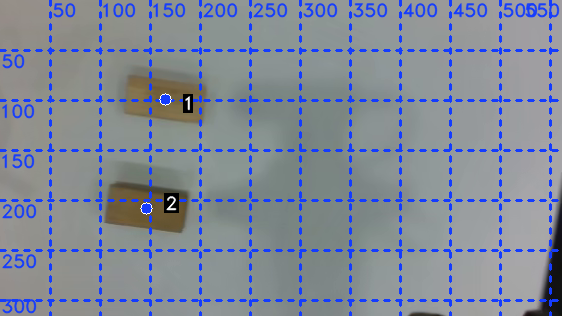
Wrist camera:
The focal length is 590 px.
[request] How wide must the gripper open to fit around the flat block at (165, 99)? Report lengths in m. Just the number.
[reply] 0.031
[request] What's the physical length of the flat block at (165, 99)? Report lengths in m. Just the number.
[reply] 0.064
